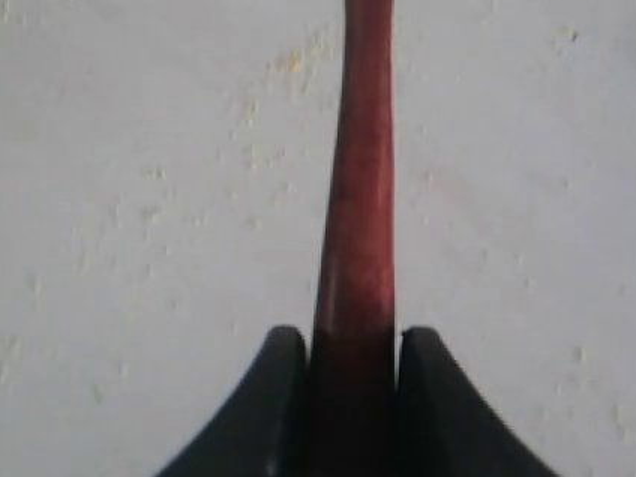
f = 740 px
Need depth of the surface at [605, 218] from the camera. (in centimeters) 25 centimeters
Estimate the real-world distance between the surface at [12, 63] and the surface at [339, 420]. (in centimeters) 22 centimeters
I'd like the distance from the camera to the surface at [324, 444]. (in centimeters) 10 centimeters
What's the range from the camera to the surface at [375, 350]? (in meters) 0.11 meters
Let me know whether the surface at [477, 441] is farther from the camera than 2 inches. yes
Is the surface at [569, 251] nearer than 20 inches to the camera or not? yes
